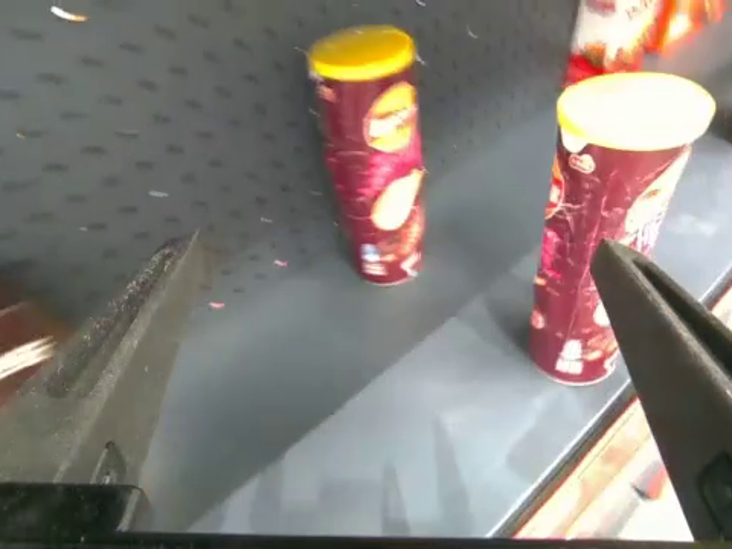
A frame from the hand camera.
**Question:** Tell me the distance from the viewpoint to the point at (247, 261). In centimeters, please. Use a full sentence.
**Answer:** The point at (247, 261) lies at roughly 44.9cm from the camera.

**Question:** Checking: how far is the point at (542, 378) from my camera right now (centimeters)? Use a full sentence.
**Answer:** From the viewpoint of this photo, the point at (542, 378) is 38.5cm away.

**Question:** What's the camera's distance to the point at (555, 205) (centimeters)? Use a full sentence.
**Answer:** The depth of the point at (555, 205) is 28.0cm.

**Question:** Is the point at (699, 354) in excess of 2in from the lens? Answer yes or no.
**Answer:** Yes

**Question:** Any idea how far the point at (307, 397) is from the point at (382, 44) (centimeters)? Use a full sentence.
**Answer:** Going straight from the point at (307, 397) to the point at (382, 44) covers 26.2cm.

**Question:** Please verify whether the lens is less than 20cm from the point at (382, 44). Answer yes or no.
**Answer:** No

